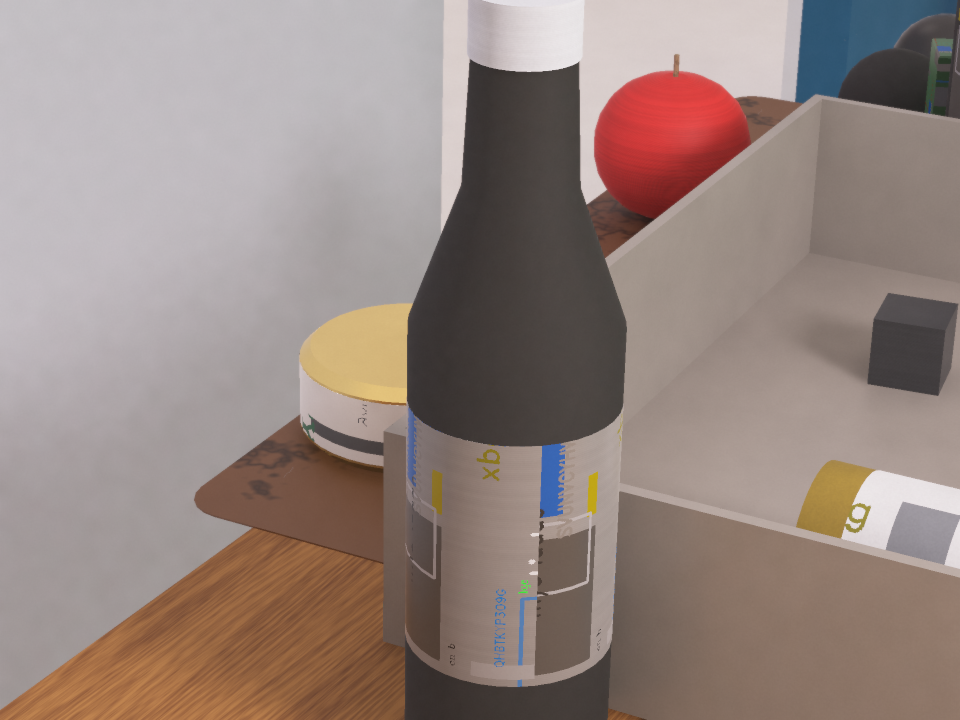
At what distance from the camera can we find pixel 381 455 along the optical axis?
85.1cm

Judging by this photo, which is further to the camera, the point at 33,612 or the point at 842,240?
the point at 33,612

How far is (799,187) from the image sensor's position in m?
1.022

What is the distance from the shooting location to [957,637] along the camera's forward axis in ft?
2.147

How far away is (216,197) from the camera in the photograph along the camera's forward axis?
1299mm

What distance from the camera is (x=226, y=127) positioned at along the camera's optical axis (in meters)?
1.292

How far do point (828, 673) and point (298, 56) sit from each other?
0.740 m

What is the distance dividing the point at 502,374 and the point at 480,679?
94 mm

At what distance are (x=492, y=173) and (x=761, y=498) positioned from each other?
0.267 m

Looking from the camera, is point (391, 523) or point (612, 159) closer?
point (391, 523)

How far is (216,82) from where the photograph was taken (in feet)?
4.181

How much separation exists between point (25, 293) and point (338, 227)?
29.3cm

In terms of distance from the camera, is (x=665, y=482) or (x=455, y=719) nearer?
(x=455, y=719)

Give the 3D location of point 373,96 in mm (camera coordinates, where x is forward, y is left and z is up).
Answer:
(1424, 64, 159)

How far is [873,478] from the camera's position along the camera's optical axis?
2.440ft

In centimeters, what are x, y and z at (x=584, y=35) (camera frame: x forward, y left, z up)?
(371.8, -16.5, 51.1)

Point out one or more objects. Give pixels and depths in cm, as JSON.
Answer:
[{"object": "bottle", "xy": [514, 401], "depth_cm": 62.1}]

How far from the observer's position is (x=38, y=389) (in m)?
1.196
